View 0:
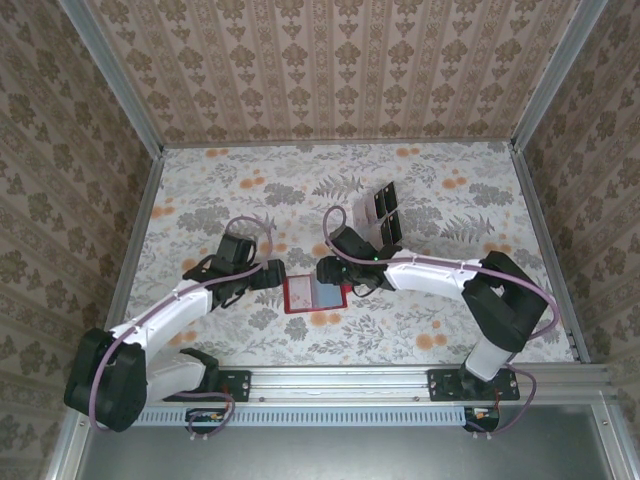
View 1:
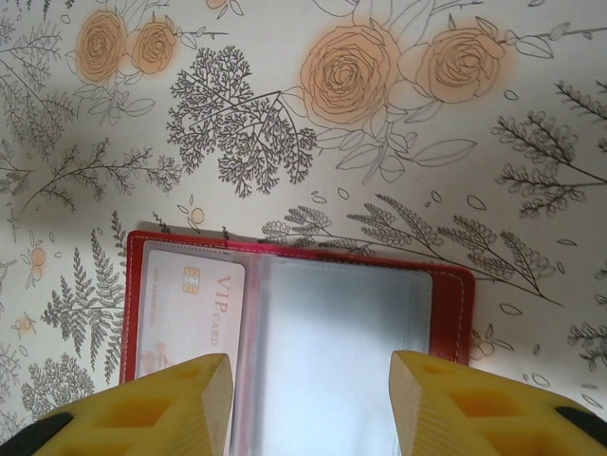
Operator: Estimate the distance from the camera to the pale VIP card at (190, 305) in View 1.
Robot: About 16.8 centimetres.
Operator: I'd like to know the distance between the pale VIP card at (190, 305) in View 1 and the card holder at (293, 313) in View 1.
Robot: About 5.0 centimetres.
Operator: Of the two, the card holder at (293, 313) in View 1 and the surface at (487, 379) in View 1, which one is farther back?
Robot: The card holder at (293, 313) in View 1.
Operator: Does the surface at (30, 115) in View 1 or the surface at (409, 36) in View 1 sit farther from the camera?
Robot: The surface at (30, 115) in View 1.
